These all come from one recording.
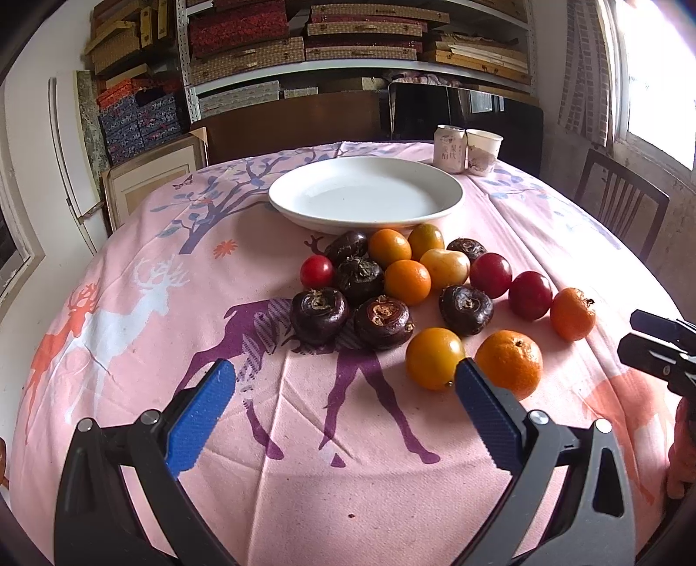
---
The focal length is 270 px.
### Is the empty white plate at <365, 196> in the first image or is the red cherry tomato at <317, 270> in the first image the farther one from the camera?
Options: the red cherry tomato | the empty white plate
the empty white plate

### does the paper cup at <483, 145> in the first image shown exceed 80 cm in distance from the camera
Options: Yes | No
No

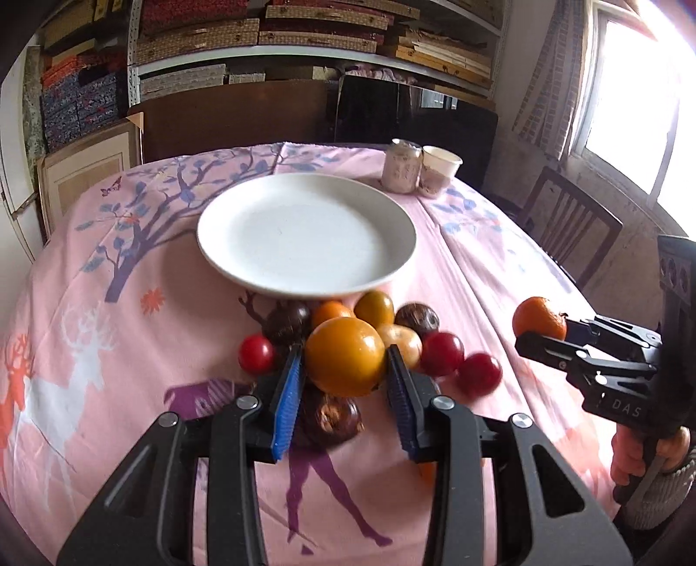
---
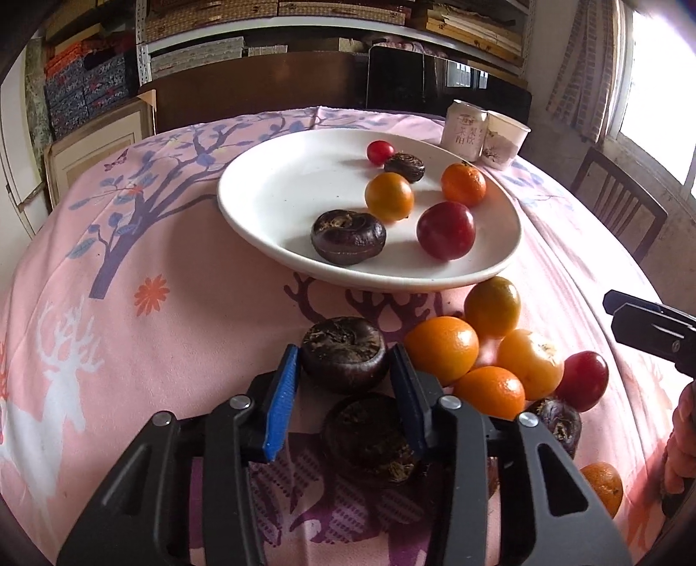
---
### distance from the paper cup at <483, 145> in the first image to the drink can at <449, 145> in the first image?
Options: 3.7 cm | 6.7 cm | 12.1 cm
6.7 cm

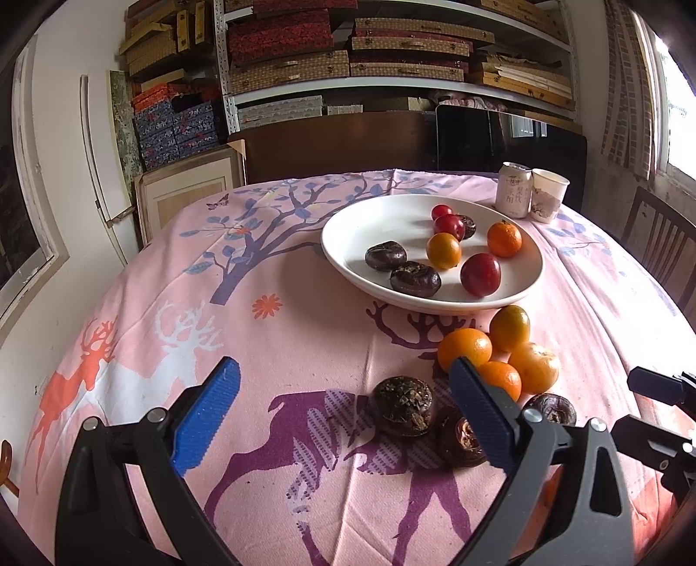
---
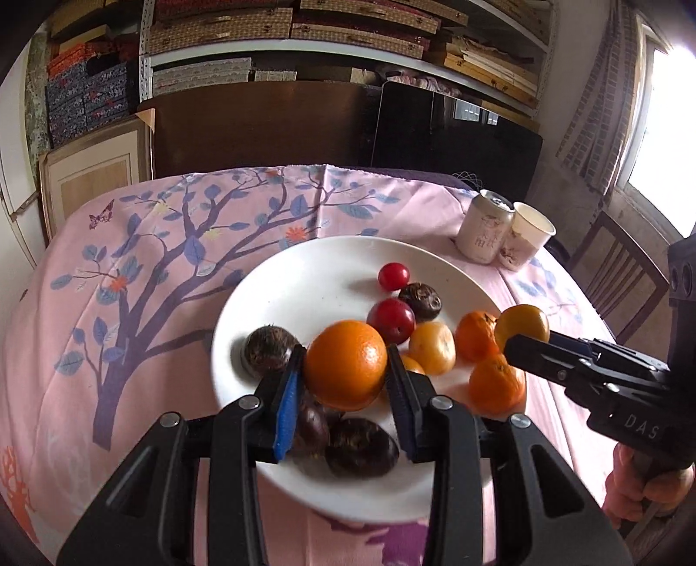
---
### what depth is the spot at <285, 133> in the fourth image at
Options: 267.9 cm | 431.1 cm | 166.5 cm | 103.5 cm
103.5 cm

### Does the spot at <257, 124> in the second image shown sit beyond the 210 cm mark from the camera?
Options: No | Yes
No

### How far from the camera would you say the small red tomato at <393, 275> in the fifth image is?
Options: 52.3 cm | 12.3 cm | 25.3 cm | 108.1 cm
25.3 cm

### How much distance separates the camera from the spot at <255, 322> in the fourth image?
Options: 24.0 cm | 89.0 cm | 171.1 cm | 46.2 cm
24.0 cm

